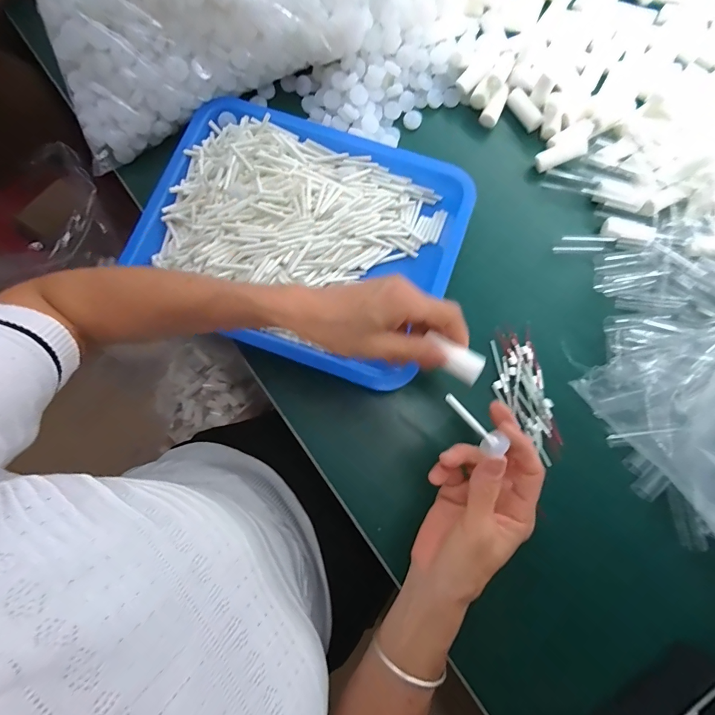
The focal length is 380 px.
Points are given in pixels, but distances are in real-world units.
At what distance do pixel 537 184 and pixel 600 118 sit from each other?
0.10 meters

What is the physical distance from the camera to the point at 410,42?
431 mm

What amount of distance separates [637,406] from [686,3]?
51.9cm

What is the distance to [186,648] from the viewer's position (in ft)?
0.71

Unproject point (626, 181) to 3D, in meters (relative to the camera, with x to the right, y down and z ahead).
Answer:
(0.299, -0.196, 0.419)

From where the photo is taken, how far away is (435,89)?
1.502 ft

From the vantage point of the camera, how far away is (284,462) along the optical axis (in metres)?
0.50

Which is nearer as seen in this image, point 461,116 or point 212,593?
point 212,593

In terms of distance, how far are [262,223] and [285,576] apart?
341mm

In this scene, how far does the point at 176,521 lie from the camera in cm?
26.2

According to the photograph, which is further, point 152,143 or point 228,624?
point 152,143

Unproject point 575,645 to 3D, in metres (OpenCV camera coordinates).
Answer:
(0.227, 0.301, 0.394)

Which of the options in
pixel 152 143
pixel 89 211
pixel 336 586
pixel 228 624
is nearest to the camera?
pixel 228 624

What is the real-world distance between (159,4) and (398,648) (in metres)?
0.62

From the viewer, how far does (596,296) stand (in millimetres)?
430

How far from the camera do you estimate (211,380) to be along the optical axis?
0.94 meters

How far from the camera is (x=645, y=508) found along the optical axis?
15.45 inches

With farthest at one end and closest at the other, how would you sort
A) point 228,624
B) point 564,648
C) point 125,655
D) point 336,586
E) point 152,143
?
point 336,586
point 152,143
point 564,648
point 228,624
point 125,655

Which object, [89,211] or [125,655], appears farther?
[89,211]

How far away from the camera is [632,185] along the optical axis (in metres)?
0.42

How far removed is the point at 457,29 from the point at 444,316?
40.2 centimetres

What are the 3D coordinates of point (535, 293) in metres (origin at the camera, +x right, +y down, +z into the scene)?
(0.224, -0.080, 0.474)

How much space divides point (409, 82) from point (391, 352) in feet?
1.21
